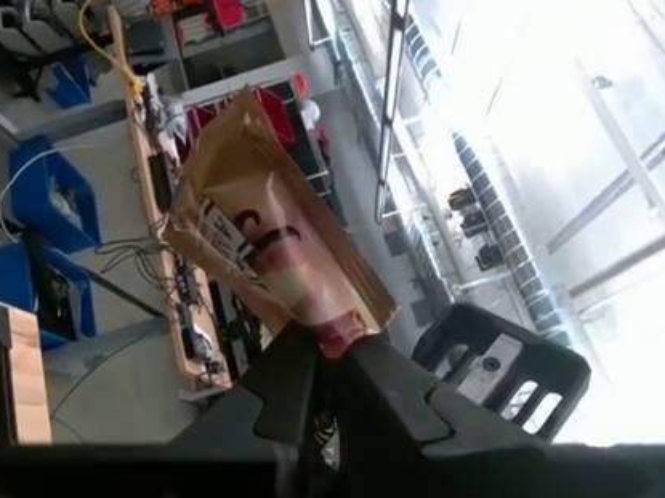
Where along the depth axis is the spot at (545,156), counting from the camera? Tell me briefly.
Around 3.6m.
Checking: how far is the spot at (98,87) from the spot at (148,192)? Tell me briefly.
2.1m or so.
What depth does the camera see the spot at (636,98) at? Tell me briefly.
Close to 2.8m.
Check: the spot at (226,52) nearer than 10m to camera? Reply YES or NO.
YES.
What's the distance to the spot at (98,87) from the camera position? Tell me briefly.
Depth: 3.6m.
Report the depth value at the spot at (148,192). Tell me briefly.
That's 2.1m.
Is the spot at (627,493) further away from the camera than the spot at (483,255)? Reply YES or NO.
NO.
